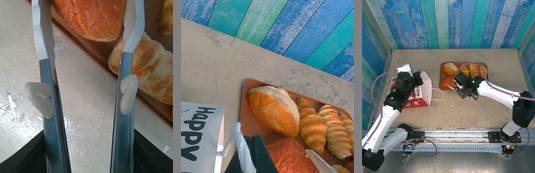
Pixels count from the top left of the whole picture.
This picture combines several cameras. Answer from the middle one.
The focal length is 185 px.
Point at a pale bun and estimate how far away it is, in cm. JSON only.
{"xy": [274, 108], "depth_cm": 41.3}
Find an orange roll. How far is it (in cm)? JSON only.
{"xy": [297, 167], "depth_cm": 31.6}
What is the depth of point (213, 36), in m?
0.55
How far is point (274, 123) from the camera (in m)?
0.42
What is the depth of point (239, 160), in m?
0.07
